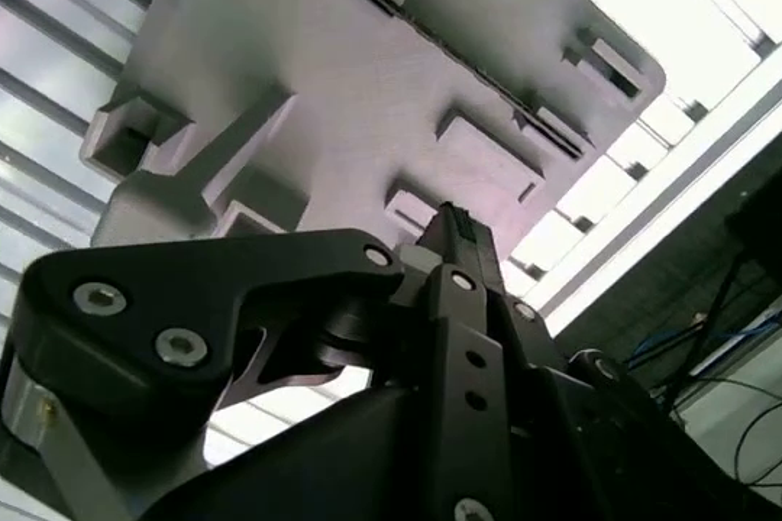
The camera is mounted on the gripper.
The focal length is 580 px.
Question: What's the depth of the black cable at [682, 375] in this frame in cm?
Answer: 114.2

